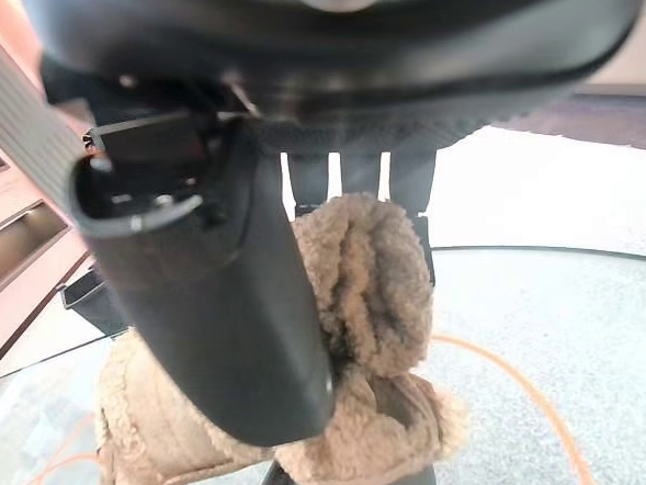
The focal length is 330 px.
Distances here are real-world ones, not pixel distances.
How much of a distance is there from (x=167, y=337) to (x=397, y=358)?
50 mm

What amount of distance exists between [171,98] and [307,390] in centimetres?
6.5

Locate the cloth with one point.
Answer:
[362,300]

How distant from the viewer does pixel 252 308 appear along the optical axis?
62mm

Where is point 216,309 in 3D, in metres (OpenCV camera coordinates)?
(-0.019, 0.012, 0.061)

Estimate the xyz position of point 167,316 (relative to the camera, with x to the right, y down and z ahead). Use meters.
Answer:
(-0.028, 0.014, 0.061)

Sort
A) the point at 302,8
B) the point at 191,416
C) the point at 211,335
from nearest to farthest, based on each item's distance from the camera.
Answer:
the point at 302,8 → the point at 211,335 → the point at 191,416

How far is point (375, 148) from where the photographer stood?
77 millimetres

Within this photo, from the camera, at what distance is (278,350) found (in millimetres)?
69

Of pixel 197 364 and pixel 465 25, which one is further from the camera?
pixel 197 364

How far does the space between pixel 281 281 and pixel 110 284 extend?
0.099ft

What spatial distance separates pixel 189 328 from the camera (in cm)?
6.3

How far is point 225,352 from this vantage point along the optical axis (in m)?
0.067

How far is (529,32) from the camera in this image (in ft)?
0.149

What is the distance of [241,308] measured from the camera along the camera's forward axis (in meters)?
0.062

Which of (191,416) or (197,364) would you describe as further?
(191,416)

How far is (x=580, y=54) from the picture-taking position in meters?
0.049
